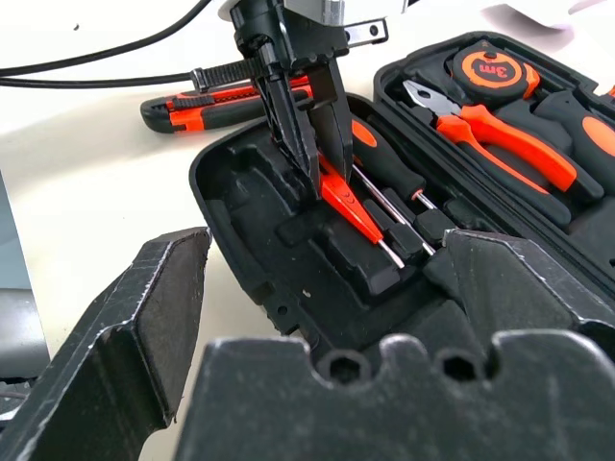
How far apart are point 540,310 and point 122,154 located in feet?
0.92

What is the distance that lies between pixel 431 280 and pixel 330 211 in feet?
0.24

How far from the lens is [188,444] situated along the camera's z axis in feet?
0.13

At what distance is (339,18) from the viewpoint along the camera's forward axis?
0.14m

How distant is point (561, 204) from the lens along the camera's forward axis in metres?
0.21

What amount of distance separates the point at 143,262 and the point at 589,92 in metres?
0.32

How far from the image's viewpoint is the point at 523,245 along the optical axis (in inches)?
2.95

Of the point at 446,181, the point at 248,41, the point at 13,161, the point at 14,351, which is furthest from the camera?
the point at 14,351

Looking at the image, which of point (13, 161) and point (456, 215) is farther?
point (13, 161)

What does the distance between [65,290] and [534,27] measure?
0.43m

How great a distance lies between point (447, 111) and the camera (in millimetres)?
266

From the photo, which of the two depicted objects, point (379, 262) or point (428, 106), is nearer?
point (379, 262)

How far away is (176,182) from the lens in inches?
10.24

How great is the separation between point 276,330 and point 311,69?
0.14m

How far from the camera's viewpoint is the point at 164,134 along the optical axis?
28.8 cm

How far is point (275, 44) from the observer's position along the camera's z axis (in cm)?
18.3

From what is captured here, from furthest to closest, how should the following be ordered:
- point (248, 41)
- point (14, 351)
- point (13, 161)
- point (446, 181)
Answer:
point (14, 351), point (13, 161), point (446, 181), point (248, 41)

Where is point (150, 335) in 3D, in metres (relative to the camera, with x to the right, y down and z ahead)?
(-0.025, 0.018, 0.062)

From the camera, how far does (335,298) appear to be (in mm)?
208

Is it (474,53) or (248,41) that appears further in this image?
(474,53)

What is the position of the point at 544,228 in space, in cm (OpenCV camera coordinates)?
(13.2, 0.0, 20.7)

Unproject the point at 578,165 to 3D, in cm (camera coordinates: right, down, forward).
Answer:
(17.6, -4.0, 24.1)

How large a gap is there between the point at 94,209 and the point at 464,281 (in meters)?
0.23
